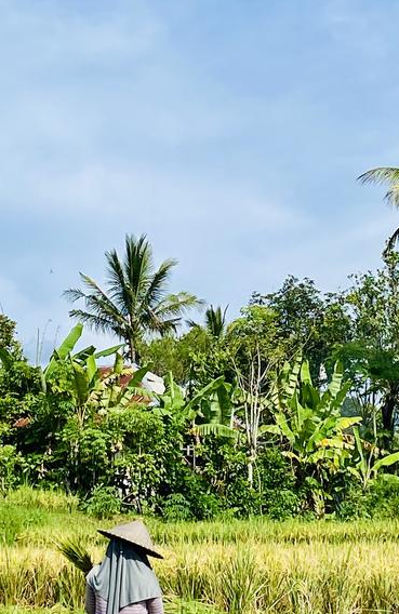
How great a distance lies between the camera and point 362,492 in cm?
1440

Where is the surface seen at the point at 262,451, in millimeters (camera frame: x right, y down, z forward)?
(989, 2276, 14648)

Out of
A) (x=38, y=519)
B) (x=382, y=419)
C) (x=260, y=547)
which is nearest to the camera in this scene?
(x=260, y=547)

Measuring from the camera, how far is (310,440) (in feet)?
46.4

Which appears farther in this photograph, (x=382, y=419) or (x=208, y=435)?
(x=382, y=419)

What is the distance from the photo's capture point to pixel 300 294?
3085 cm

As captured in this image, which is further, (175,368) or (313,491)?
(175,368)

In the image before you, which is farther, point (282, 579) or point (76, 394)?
point (76, 394)

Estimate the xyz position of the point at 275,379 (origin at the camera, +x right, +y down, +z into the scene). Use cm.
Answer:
(134, 130, 1645)

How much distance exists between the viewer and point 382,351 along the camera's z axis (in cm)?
1991

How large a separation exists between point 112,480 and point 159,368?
52.2 ft

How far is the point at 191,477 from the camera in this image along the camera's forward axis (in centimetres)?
1356

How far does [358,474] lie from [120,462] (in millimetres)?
3829

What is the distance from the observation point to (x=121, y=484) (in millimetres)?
13908

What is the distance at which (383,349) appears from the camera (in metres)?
20.4

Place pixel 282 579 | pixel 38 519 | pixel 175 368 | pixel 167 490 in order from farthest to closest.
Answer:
pixel 175 368 > pixel 167 490 > pixel 38 519 > pixel 282 579

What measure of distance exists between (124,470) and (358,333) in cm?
1008

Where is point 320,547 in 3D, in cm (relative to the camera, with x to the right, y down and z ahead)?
(111, 220, 849)

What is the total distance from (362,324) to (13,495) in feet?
35.8

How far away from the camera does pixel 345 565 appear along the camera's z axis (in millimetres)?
7005

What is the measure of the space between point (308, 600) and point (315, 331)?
55.7 ft

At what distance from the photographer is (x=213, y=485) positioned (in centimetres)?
1407

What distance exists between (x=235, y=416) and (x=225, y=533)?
17.1 ft
